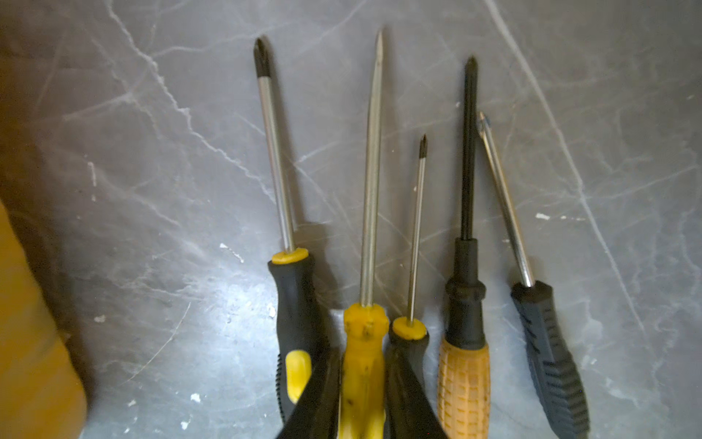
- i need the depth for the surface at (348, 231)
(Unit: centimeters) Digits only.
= 10.7
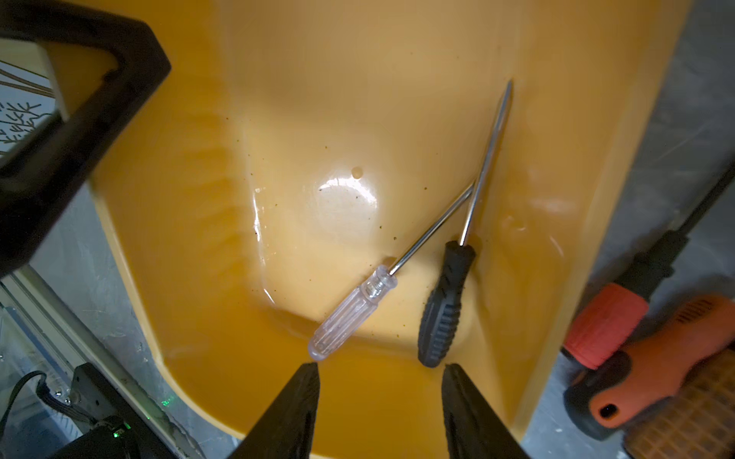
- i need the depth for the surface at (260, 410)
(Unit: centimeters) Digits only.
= 13.6
